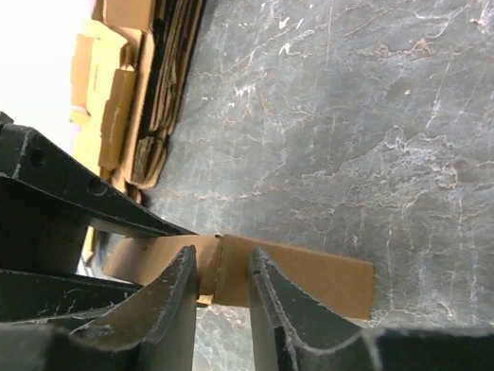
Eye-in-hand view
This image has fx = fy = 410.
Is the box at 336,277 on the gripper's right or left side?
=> Right
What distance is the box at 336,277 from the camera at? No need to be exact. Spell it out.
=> Seventeen centimetres
